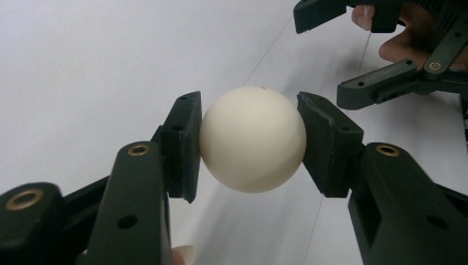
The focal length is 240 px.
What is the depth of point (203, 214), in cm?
14.8
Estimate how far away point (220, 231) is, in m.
0.144
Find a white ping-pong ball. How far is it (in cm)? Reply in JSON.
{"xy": [252, 129], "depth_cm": 6.9}
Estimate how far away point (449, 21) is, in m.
0.144
